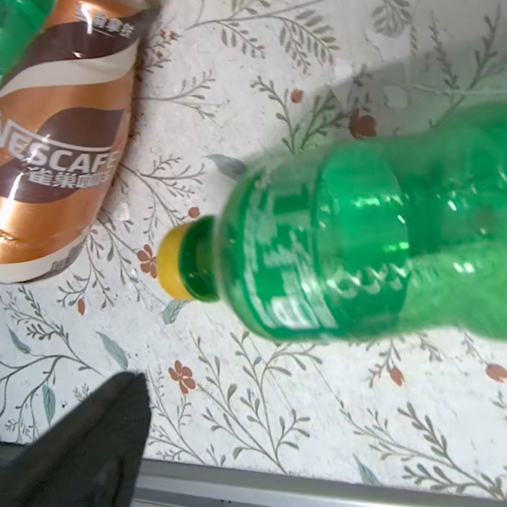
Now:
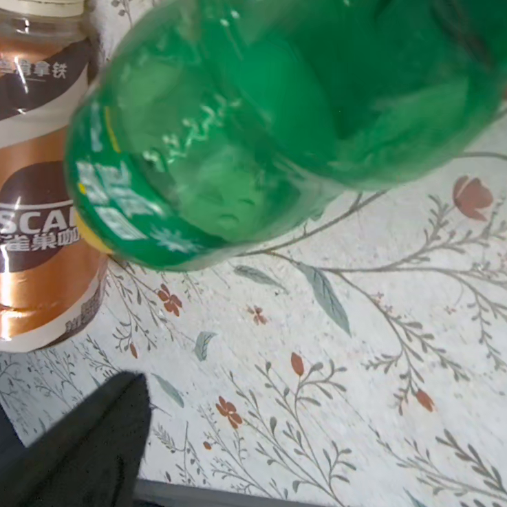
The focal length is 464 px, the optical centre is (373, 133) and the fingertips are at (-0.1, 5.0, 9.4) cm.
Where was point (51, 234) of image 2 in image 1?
[73, 175]
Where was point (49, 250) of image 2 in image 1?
[66, 190]
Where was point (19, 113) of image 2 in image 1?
[77, 58]
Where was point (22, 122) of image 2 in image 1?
[79, 67]
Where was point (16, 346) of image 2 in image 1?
out of view
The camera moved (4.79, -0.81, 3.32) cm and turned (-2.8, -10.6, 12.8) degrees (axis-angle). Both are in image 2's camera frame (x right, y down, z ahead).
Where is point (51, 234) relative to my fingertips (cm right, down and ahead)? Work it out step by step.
Match in image 1: (73, 175)
Lens distortion: small
With the camera's turn undone = (73, 175) rotated by (2.8, 10.6, -12.8) degrees = (196, 200)
Shift in x = 196 - 51 = 145 px
Pixels from centre = 196 - 373 = -177 px
Depth = (focal length × move right - pixels from centre × move ahead) / shift = (464 × 4.79 - (-177) × 3.32) / 145 = (2222.56 - (-587.64)) / 145 = 2810.2 / 145 = 19.4 cm
Right of the camera ≈ -13.5 cm
Down from the camera ≈ 4.0 cm
From the fingertips = (right, down, depth) - fingertips = (-13.5, 4.0, 19.4) - (-0.1, 5.0, 9.4) = (-13.4, -1.0, 10.0) cm
Is that point where the fingertips would close? no
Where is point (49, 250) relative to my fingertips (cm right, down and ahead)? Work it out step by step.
Match in image 1: (66, 190)
Lens distortion: small
With the camera's turn undone = (66, 190) rotated by (2.8, 10.6, -12.8) degrees = (193, 214)
Shift in x = 193 - 49 = 144 px
Pixels from centre = 193 - 373 = -180 px
Depth = (focal length × move right - pixels from centre × move ahead) / shift = (464 × 4.79 - (-180) × 3.32) / 144 = (2222.56 - (-597.6)) / 144 = 2820.16 / 144 = 19.6 cm
Right of the camera ≈ -13.7 cm
Down from the camera ≈ 4.6 cm
From the fingertips = (right, down, depth) - fingertips = (-13.7, 4.6, 19.6) - (-0.1, 5.0, 9.4) = (-13.6, -0.4, 10.2) cm
Is that point where the fingertips would close? no
